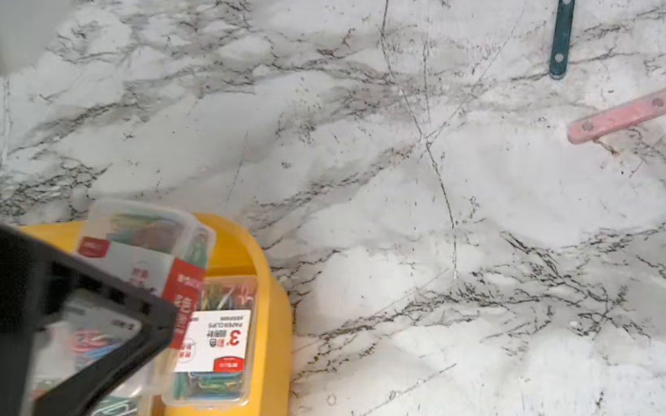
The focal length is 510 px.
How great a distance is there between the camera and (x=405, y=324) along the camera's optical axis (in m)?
0.31

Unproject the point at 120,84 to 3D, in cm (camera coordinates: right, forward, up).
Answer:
(-16.8, 46.4, 9.3)

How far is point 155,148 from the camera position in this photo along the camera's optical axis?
0.42m

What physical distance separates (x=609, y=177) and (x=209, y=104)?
30.0cm

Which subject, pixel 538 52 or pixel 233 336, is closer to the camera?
pixel 233 336

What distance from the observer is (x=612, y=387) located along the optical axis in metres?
0.26

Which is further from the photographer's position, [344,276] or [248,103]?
[248,103]

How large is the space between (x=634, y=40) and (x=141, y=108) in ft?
1.24

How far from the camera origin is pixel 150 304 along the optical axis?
0.676ft

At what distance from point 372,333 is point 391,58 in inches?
7.65

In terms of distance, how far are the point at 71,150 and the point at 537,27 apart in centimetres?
37.0

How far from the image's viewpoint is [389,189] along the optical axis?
1.140 ft

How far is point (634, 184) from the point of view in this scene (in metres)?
0.29

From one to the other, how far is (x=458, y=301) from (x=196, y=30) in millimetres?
311

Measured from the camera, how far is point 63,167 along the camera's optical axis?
44.3cm

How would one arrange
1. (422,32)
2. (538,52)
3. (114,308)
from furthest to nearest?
(422,32)
(538,52)
(114,308)

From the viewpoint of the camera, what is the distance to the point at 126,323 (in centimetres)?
21.0

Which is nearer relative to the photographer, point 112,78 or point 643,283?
point 643,283

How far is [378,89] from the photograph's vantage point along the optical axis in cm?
38.3

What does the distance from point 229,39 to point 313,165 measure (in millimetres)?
142

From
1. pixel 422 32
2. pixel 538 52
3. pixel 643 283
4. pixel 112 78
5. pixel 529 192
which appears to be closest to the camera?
pixel 643 283

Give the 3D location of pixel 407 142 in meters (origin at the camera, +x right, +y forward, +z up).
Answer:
(0.055, 0.357, 0.042)

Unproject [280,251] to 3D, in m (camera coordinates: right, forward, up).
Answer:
(-0.032, 0.354, -0.027)
